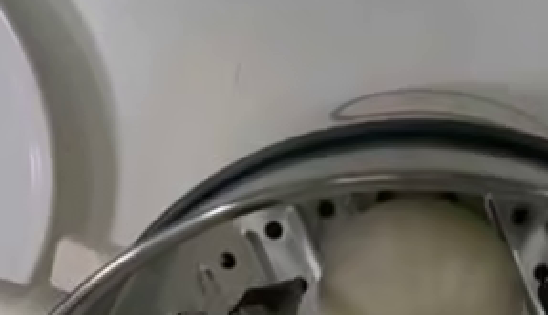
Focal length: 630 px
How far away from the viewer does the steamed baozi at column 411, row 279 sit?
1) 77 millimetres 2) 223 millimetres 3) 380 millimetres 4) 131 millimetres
2)

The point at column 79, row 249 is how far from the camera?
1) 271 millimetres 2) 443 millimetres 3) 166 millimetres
1)

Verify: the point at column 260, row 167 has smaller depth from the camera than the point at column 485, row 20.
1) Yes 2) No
1)

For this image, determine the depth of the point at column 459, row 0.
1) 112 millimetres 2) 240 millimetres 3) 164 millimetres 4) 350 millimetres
4)

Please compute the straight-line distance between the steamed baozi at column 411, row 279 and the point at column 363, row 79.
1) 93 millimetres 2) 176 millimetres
2)

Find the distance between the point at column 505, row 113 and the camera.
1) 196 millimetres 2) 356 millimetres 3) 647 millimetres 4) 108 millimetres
2)

